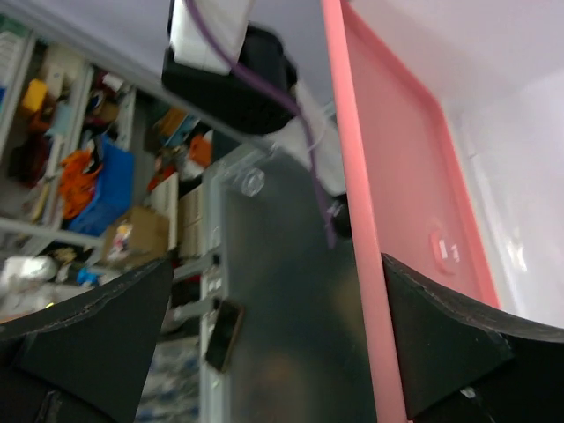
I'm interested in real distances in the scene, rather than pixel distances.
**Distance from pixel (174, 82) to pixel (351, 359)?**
51.8 centimetres.

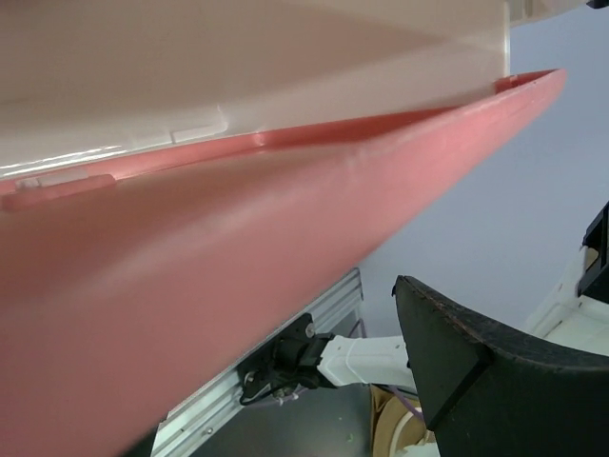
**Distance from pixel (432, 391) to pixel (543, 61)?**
60.6 centimetres.

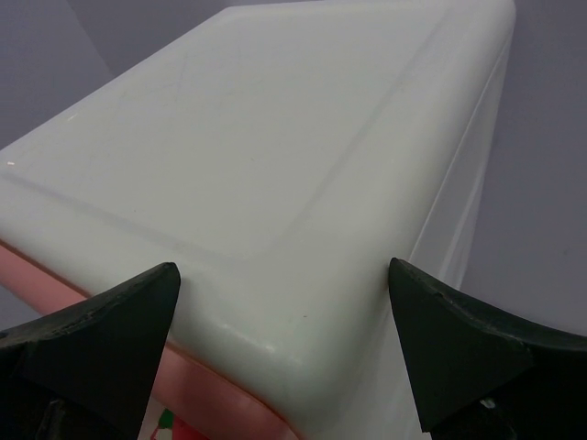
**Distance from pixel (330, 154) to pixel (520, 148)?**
29.9 centimetres.

